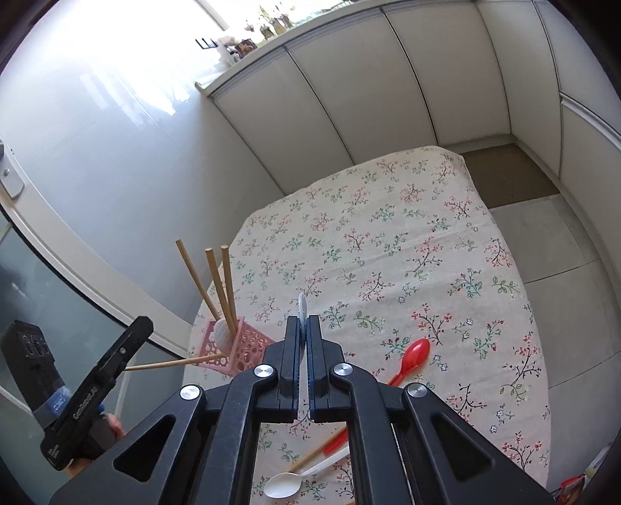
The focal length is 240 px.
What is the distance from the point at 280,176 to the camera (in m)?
1.145

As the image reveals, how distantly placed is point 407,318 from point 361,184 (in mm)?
340

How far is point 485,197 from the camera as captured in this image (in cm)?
67.7

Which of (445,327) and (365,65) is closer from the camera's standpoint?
(445,327)

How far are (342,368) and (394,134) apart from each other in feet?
3.405

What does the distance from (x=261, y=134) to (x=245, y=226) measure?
55.0 cm

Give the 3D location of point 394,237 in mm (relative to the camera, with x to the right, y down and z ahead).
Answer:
(156, -43, 389)

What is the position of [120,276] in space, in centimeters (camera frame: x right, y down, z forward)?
(-36.6, 2.7, 37.3)

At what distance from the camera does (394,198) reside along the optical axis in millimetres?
442

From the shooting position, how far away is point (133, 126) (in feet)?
1.689

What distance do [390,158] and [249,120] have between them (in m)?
0.717

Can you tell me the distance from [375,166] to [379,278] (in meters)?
0.310

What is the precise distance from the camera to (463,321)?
0.801 ft

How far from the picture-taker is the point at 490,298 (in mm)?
234

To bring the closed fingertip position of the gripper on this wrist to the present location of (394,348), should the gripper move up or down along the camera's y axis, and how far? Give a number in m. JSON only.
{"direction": "down", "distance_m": 0.073}

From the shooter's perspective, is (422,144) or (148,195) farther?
(422,144)

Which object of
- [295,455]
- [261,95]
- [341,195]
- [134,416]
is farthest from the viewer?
[261,95]

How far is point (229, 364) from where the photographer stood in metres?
0.263

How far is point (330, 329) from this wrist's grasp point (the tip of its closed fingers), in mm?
228

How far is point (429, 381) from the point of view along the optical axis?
8.91 inches

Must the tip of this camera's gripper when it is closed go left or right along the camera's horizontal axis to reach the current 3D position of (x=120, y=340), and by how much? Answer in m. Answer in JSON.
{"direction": "left", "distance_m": 0.149}

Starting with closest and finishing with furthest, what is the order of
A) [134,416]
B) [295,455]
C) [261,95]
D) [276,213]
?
[295,455]
[134,416]
[276,213]
[261,95]

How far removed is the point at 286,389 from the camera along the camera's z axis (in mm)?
73

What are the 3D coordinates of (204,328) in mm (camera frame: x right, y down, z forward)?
(-221, 145, 485)

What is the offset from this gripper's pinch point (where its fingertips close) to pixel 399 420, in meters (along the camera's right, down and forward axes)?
(0.031, 0.016, -0.067)

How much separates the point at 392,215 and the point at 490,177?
711mm

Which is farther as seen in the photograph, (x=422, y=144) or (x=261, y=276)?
(x=422, y=144)
